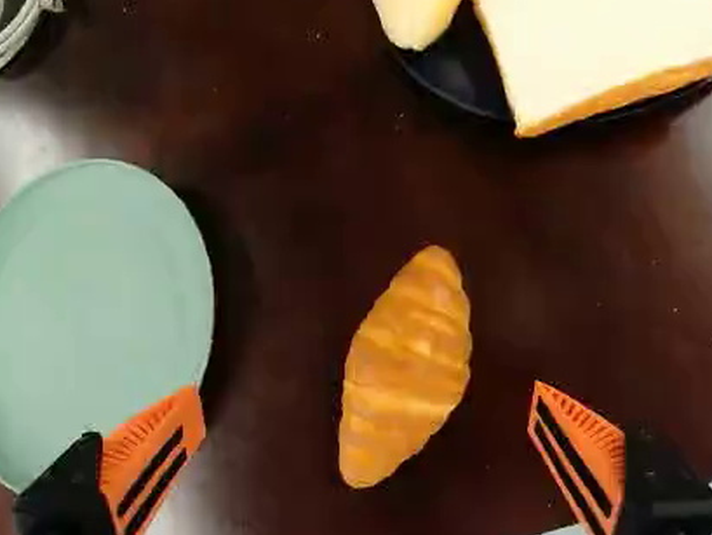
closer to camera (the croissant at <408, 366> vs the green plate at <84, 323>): the croissant
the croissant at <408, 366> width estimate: 7 cm
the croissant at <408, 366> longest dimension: 12 cm
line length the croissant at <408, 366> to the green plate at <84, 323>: 26 cm
